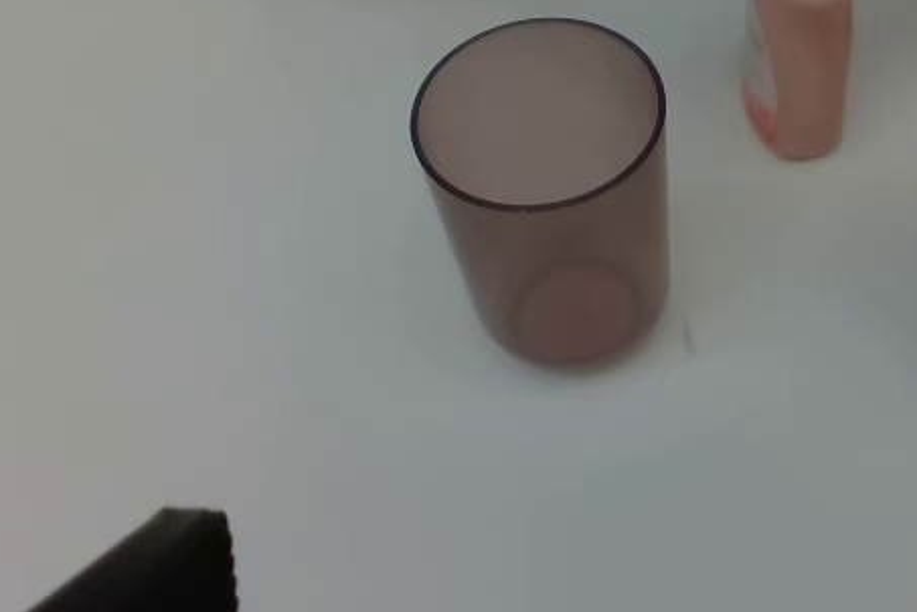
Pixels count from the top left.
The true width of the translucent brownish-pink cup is 0.07 m.
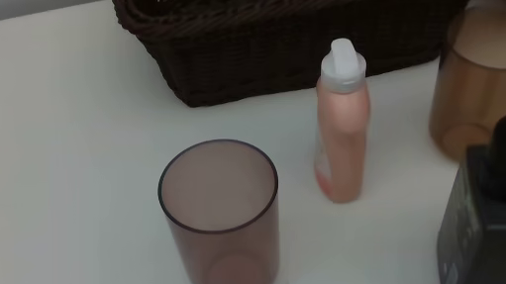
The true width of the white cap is 0.03 m.
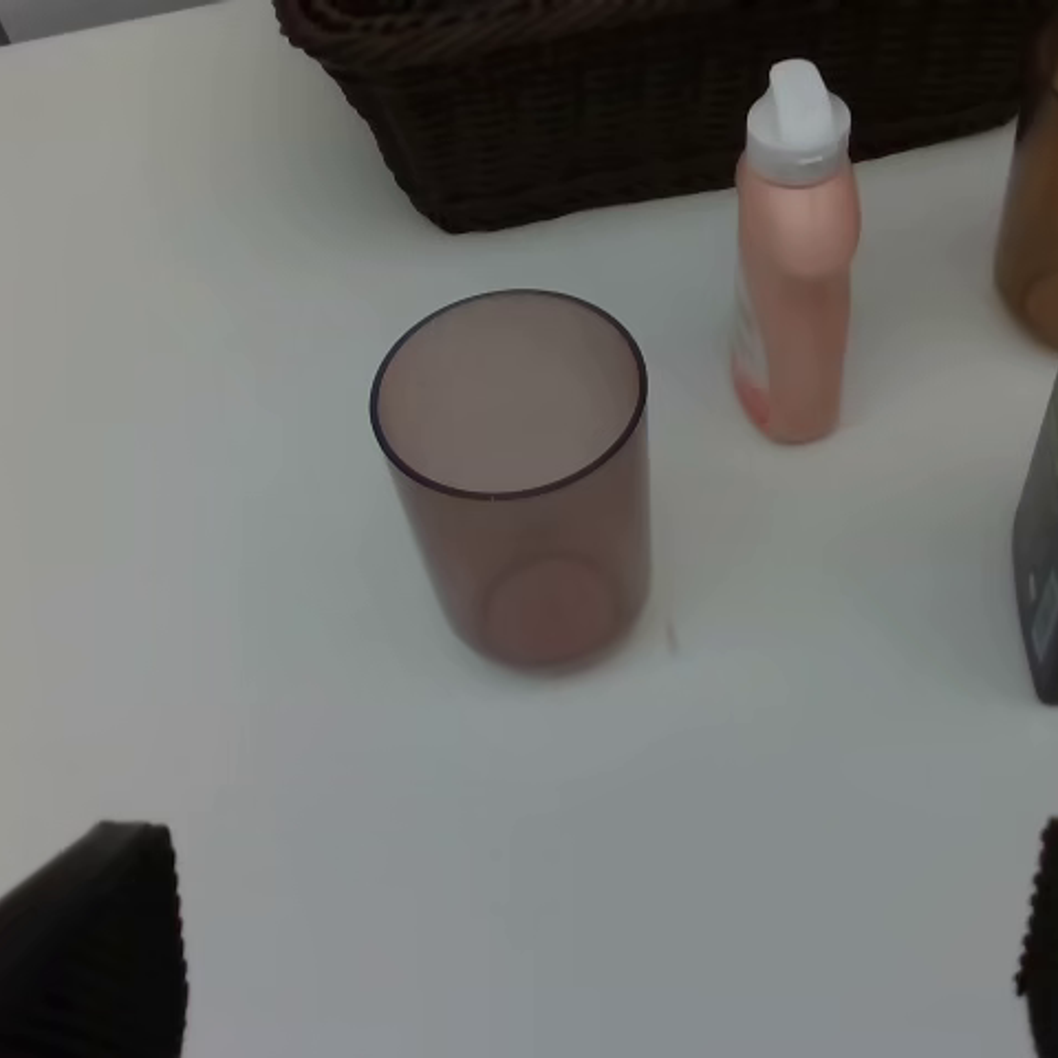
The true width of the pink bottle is 0.03 m.
